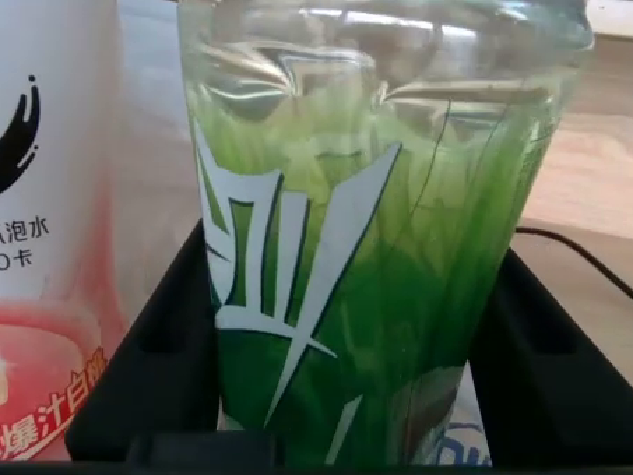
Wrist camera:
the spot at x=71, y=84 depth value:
9 centimeters
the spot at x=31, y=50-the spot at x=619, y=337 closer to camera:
the spot at x=31, y=50
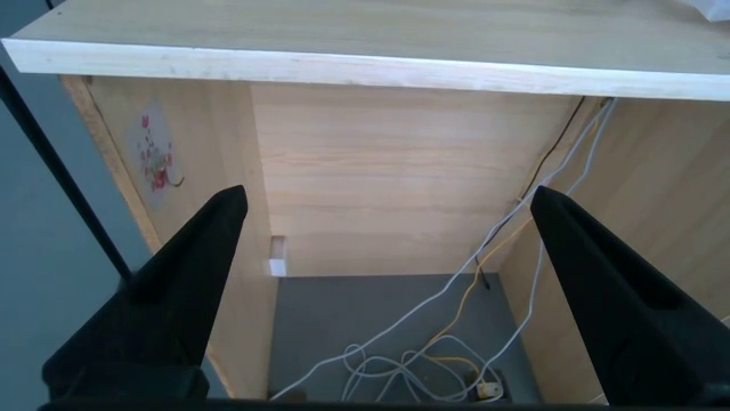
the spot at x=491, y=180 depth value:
93 centimeters
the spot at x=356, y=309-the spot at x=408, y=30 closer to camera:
the spot at x=408, y=30
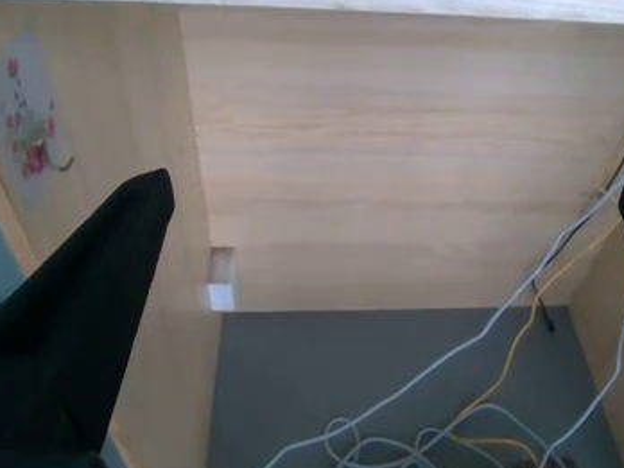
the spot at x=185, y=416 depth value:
84 centimeters
